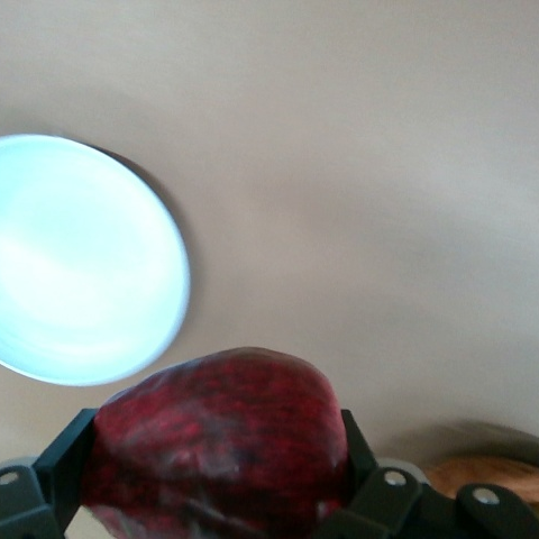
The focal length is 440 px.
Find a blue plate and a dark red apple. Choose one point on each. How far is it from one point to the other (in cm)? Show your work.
Blue plate: pixel (55, 264), depth ≈ 34.7 cm
Dark red apple: pixel (225, 446), depth ≈ 11.4 cm
Offset in the image plane ≈ 15.5 cm
Depth offset = 34.7 - 11.4 = 23.3 cm
Total distance = sqrt(offset in the image plane^2 + depth offset^2) = sqrt(15.5^2 + 23.3^2) = 28.0 cm
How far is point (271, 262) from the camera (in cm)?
34.7
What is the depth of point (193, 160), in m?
0.319
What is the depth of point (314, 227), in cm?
33.6
